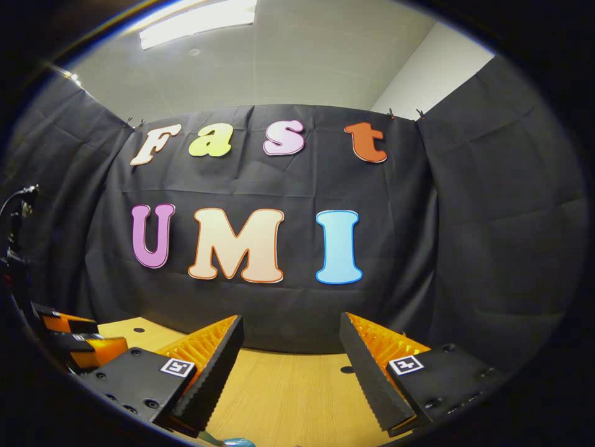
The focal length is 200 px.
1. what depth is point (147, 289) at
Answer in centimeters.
Point (147, 289) sits about 64.5 centimeters away.
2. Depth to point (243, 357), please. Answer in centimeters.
Estimated at 56.6 centimeters.
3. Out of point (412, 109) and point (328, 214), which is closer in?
Point (328, 214), by the look of it.
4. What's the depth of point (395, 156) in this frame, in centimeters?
85.2 centimeters.
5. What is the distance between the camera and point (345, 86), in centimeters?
Close to 182.7 centimeters.
